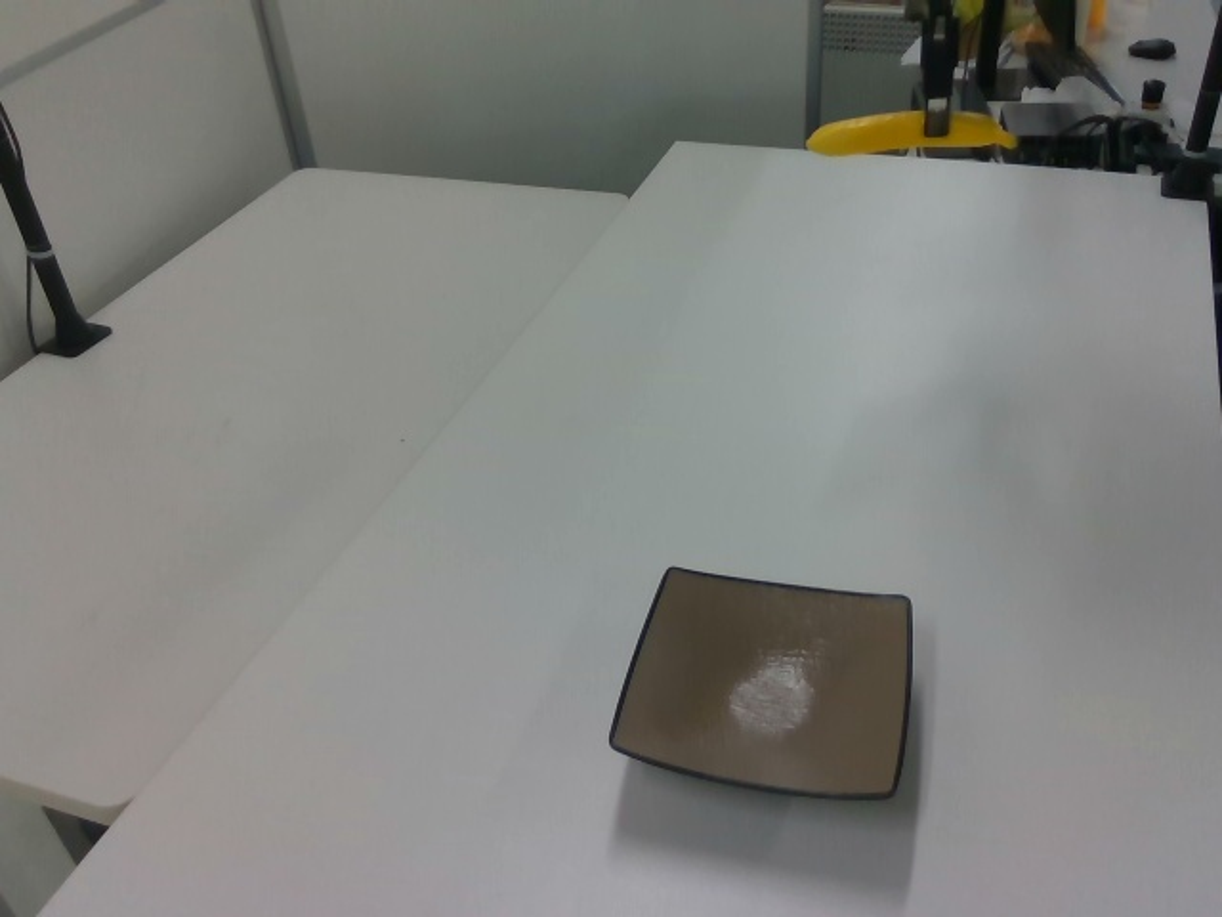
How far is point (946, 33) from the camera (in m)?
1.078
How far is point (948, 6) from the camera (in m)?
1.071
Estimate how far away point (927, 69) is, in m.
1.081
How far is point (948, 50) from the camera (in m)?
1.062
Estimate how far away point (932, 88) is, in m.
1.100
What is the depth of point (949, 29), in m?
1.076
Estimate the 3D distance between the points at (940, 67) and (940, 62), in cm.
0.5
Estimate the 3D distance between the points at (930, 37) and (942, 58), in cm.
3.0
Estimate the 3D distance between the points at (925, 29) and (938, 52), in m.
0.050
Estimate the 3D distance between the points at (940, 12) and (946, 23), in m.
0.012
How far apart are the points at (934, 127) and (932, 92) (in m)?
0.041
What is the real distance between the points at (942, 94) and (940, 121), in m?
0.033
